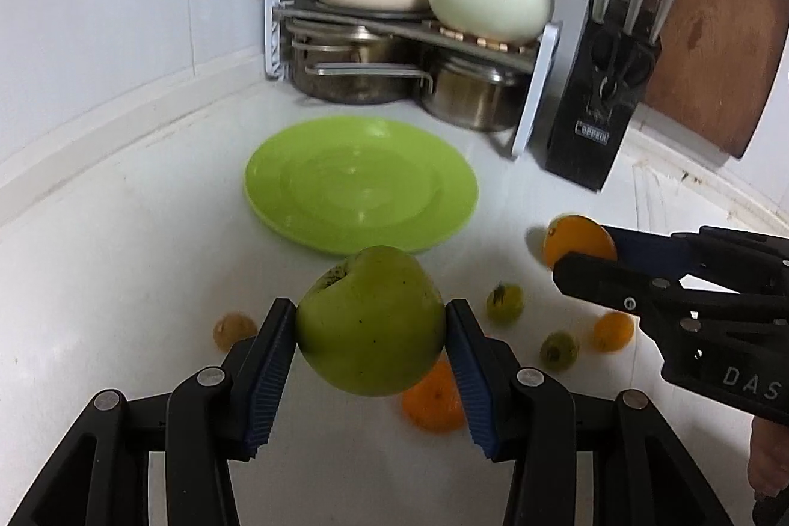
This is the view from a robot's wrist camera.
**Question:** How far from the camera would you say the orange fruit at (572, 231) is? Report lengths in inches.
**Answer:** about 5.5 inches

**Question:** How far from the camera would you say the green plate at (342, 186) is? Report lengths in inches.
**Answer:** about 13.9 inches

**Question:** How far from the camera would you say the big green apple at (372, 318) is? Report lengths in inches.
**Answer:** about 3.9 inches

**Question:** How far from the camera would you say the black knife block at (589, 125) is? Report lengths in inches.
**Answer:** about 14.4 inches

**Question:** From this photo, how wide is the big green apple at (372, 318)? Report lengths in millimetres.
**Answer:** about 45 millimetres

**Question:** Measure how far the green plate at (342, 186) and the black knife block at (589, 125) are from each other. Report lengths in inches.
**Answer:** about 11.4 inches

